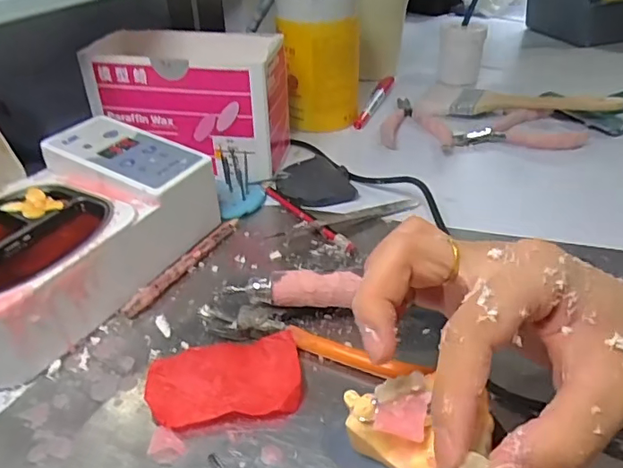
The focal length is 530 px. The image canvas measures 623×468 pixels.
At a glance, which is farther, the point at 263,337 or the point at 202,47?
the point at 202,47

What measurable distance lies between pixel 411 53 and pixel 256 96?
39.1 cm

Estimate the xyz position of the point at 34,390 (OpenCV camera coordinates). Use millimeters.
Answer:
(-148, 83, 281)

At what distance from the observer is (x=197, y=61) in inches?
18.61

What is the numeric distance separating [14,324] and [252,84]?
0.239 meters

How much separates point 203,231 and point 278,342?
128 millimetres

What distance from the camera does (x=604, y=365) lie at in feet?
0.588

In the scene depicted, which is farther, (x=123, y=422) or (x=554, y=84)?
(x=554, y=84)

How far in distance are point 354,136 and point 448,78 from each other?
0.198m

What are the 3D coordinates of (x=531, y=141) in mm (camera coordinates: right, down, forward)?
(214, -90, 513)

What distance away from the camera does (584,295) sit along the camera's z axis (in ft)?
0.620

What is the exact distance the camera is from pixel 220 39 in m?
0.468

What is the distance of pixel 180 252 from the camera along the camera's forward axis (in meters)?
0.368

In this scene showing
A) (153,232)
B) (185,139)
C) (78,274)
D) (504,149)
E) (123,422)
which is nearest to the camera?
(123,422)

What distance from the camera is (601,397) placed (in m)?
0.172

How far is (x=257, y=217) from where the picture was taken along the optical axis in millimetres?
416

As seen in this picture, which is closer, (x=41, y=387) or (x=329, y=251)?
(x=41, y=387)

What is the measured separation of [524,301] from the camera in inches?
7.16

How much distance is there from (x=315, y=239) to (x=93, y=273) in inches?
6.10

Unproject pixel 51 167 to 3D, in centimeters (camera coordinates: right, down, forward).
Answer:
(-18.5, -4.7, 37.3)

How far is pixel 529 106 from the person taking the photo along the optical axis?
0.551 m

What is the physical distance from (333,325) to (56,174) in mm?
222

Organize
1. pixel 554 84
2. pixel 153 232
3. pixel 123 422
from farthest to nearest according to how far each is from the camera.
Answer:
pixel 554 84, pixel 153 232, pixel 123 422
